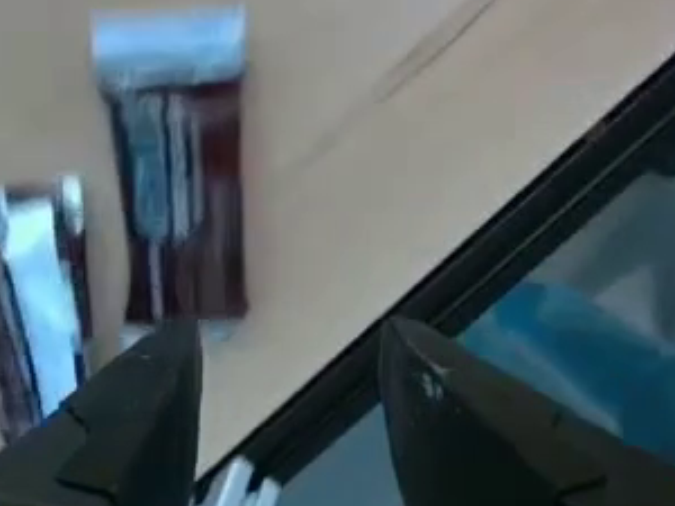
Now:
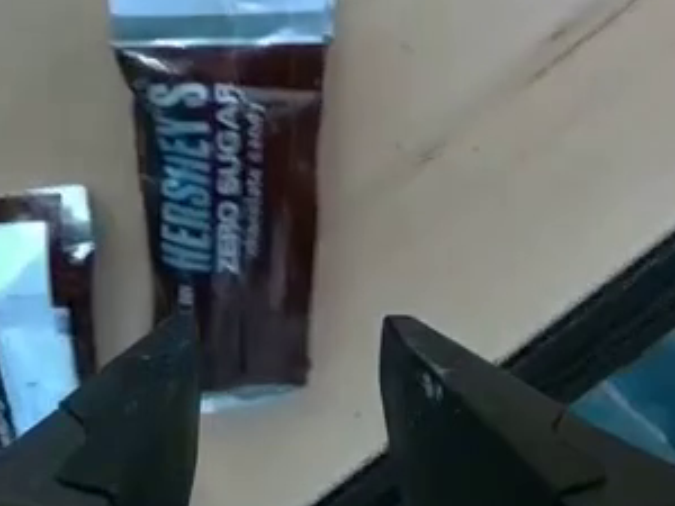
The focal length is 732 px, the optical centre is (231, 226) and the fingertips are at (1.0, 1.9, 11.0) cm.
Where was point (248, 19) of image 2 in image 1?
[186, 57]
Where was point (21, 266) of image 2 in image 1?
[34, 237]
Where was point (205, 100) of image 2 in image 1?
[160, 115]
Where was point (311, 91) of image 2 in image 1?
[232, 105]
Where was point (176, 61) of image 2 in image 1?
[139, 90]
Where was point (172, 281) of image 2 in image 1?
[143, 243]
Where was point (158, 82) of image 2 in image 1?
[128, 104]
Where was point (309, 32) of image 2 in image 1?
[228, 64]
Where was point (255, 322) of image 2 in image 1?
[204, 271]
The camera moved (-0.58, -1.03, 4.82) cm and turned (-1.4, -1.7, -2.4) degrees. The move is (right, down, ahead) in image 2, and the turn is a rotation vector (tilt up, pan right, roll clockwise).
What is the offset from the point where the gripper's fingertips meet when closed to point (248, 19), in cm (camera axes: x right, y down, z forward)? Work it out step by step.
Same point in image 1: (186, 57)
Lens distortion: small
Without the rotation = (186, 57) rotated by (1.4, 1.7, 2.4) degrees = (215, 37)
Parallax in x = 215 − 248 = -33 px
Pixels from centre = 215 − 231 = -16 px
Depth = (focal length × move right − pixels from centre × move ahead) / parallax = (732 × (-0.58) − (-16) × 4.82) / (-33) = (-424.56 − (-77.12)) / (-33) = -347.44 / (-33) = 10.5 cm
Right of the camera = (x − centre x) × depth / focal length = (248 − 231) × 10.5 / 732 = 0.2 cm
Down from the camera = (y − centre y) × depth / focal length = (19 − 226) × 10.5 / 732 = -3.0 cm
From the fingertips = (right, down, depth) − fingertips = (0.2, -3.0, 10.5) − (1.0, 1.9, 11.0) = (-0.8, -4.9, -0.5) cm
Between the fingers? no
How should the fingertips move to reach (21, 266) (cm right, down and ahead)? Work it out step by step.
Same point in image 1: (34, 237)
Lens distortion: small
Without the rotation = (34, 237) rotated by (1.4, 1.7, 2.4) degrees = (57, 211)
Parallax in y = 211 − 266 = -55 px
Pixels from centre = 211 − 226 = -15 px
Depth = (focal length × move down − pixels from centre × move ahead) / parallax = (732 × (-1.03) − (-15) × 4.82) / (-55) = (-753.96 − (-72.3)) / (-55) = -681.66 / (-55) = 12.4 cm
Right of the camera = (x − centre x) × depth / focal length = (21 − 231) × 12.4 / 732 = -3.6 cm
Down from the camera = (y − centre y) × depth / focal length = (266 − 226) × 12.4 / 732 = 0.7 cm
From the fingertips = (right, down, depth) − fingertips = (-3.6, 0.7, 12.4) − (1.0, 1.9, 11.0) = (-4.6, -1.2, 1.4) cm
Between the fingers? no
